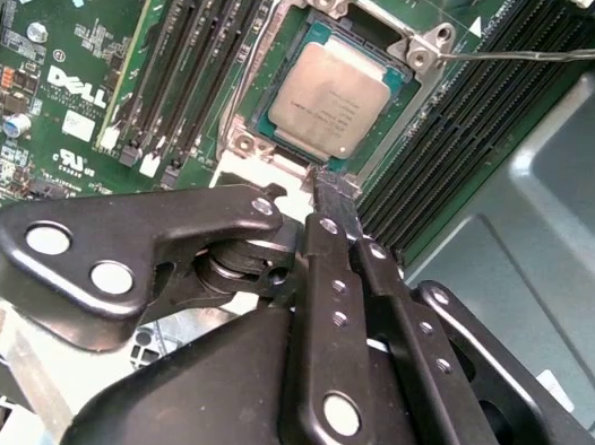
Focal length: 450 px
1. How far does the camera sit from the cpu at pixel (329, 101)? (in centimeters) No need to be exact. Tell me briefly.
In this image, the depth of the cpu at pixel (329, 101) is roughly 19 cm.
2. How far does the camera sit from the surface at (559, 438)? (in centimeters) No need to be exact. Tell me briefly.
The surface at (559, 438) has a depth from the camera of 9 cm.
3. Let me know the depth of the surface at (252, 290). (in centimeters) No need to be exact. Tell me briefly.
The surface at (252, 290) sits 11 cm from the camera.
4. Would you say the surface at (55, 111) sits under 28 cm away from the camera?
yep
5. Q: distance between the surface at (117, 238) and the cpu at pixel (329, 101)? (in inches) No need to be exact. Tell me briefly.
The straight-line distance between the surface at (117, 238) and the cpu at pixel (329, 101) is 5 in.
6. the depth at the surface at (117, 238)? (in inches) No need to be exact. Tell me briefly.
Looking through the camera, the surface at (117, 238) is about 3 in away.
